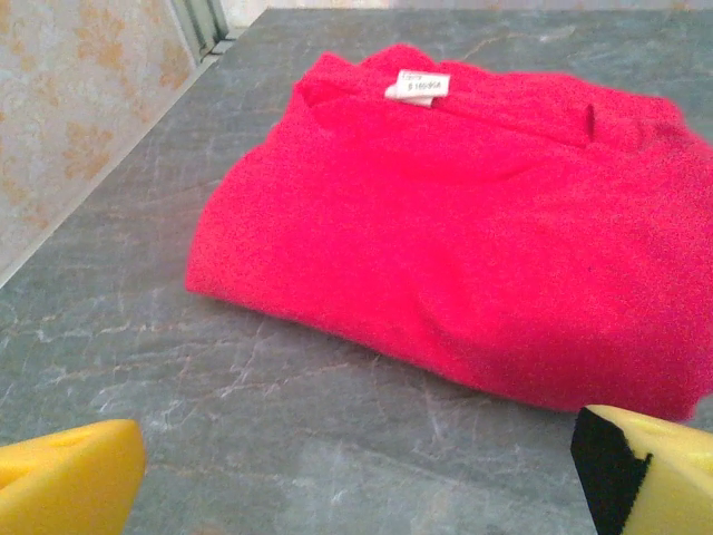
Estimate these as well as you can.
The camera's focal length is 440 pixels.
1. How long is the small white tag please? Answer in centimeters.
3.0
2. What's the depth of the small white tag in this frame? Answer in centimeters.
20.4
